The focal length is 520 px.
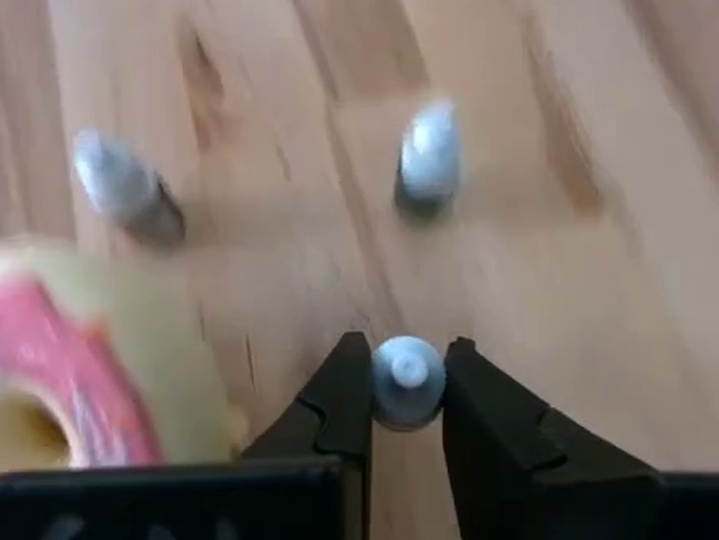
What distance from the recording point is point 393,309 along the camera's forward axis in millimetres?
168

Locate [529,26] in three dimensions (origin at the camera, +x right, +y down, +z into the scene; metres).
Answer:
(0.067, -0.096, 0.206)

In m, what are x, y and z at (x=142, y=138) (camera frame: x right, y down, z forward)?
(-0.075, -0.046, 0.184)

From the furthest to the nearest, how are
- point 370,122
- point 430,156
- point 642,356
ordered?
1. point 370,122
2. point 642,356
3. point 430,156

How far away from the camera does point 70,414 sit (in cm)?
10.5

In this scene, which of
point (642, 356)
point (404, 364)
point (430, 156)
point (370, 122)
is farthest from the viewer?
point (370, 122)

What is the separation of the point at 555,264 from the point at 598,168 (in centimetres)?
4.2

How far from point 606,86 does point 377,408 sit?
0.589 feet

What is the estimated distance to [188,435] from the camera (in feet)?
0.375

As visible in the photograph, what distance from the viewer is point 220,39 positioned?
199 mm

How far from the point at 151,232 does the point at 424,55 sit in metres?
0.119

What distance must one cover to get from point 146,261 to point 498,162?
125mm

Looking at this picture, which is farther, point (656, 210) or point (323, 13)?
point (323, 13)

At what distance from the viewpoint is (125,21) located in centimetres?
20.0

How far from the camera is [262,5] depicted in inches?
8.05

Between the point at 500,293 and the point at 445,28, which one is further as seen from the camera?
the point at 445,28

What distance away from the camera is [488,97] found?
0.638ft

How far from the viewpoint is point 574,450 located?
62 millimetres

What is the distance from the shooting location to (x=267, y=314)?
167mm

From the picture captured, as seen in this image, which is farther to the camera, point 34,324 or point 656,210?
point 656,210

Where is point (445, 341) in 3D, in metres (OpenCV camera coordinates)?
(0.027, 0.023, 0.166)

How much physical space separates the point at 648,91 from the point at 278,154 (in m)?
0.143

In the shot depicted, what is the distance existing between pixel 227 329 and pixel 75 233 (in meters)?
0.060
